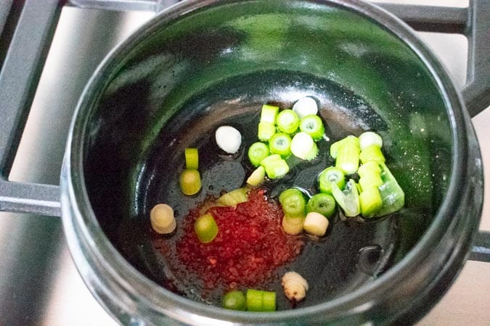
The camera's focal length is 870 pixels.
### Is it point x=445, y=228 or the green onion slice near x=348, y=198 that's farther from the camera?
green onion slice near x=348, y=198

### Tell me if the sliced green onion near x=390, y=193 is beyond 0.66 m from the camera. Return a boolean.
false

